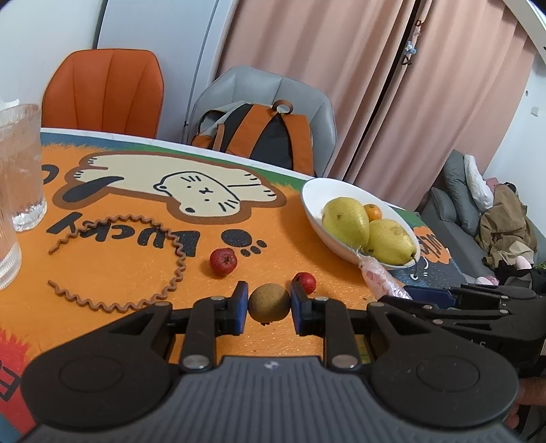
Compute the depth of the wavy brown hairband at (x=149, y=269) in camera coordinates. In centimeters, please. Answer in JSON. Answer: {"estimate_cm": 22.1}
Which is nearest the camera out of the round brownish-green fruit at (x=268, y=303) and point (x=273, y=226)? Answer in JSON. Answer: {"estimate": "round brownish-green fruit at (x=268, y=303)"}
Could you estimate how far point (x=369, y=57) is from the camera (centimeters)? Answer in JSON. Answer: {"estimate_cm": 119.1}
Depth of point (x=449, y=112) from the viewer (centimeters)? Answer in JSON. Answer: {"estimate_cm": 139.7}
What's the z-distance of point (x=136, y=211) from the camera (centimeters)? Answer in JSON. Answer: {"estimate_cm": 27.5}
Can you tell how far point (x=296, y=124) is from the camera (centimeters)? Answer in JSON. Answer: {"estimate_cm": 72.3}
